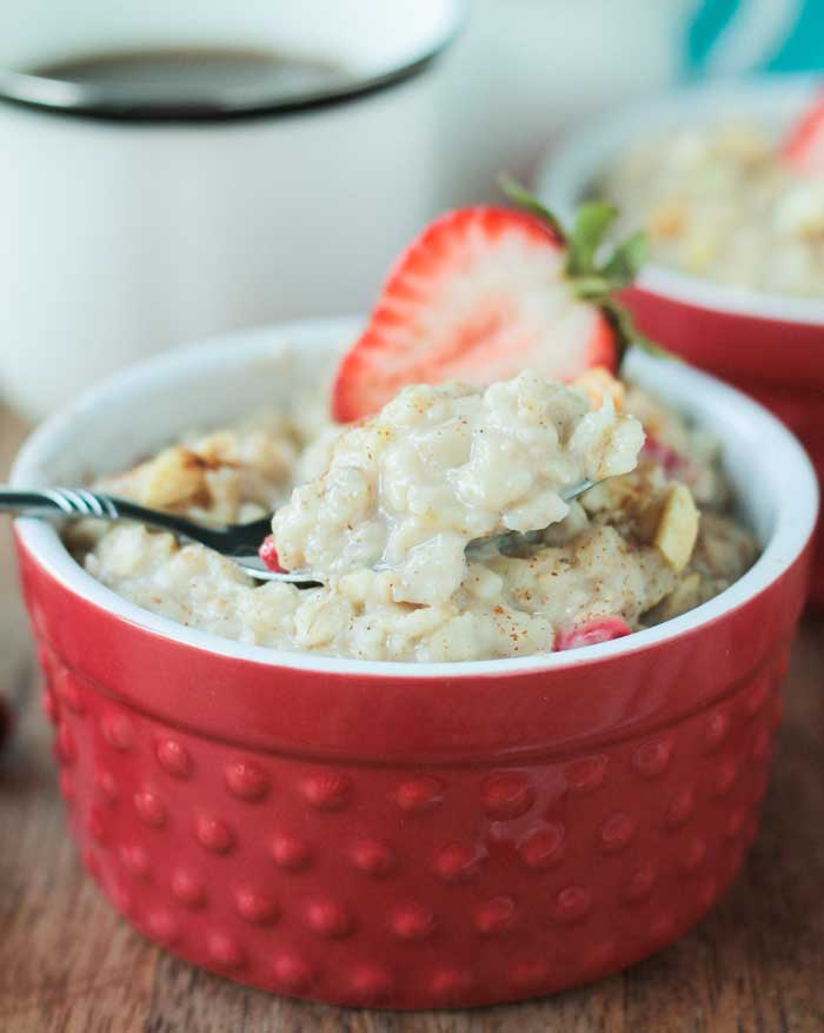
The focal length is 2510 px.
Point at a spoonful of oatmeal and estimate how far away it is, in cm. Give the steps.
Pixel: (452, 479)
Edges: (268, 575), (622, 412)
Span in pixels = sqrt((622 - 268)^2 + (575 - 412)^2) = 390 px
Actual span: about 4.7 cm
Depth = focal length * actual span / span in pixels = 2510 * 4.7 / 390 = 30.2 cm
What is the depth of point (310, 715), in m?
0.293
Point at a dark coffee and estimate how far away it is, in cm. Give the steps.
Pixel: (199, 73)
Edges: (32, 71), (350, 75)
Span in pixels = sqrt((350 - 32)^2 + (75 - 71)^2) = 318 px
Actual span: about 5.6 cm
Depth = focal length * actual span / span in pixels = 2510 * 5.6 / 318 = 44.2 cm
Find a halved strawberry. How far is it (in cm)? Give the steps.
Pixel: (490, 305)
Edges: (339, 369), (640, 244)
Span in pixels = sqrt((640 - 339)^2 + (369 - 244)^2) = 326 px
Actual span: about 4.5 cm
Depth = focal length * actual span / span in pixels = 2510 * 4.5 / 326 = 34.6 cm
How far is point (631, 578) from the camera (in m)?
0.310
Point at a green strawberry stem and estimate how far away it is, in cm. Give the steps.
Pixel: (592, 260)
Edges: (505, 173), (665, 357)
Span in pixels = sqrt((665 - 505)^2 + (357 - 173)^2) = 244 px
Actual span: about 3.4 cm
Depth = focal length * actual span / span in pixels = 2510 * 3.4 / 244 = 35.0 cm
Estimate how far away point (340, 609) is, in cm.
30.2
